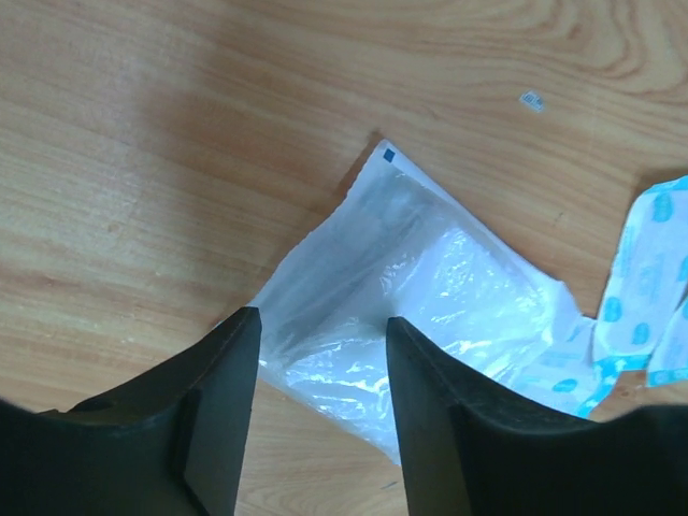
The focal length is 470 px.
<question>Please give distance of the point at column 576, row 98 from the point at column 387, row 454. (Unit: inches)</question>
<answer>6.0 inches</answer>
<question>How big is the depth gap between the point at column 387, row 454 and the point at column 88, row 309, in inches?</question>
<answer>2.2 inches</answer>
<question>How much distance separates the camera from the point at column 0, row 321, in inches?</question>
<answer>5.4 inches</answer>
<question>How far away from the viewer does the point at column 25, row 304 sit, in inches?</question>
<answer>5.4 inches</answer>
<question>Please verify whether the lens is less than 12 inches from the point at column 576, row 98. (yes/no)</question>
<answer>Yes</answer>
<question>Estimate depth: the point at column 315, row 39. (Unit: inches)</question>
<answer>4.8 inches</answer>
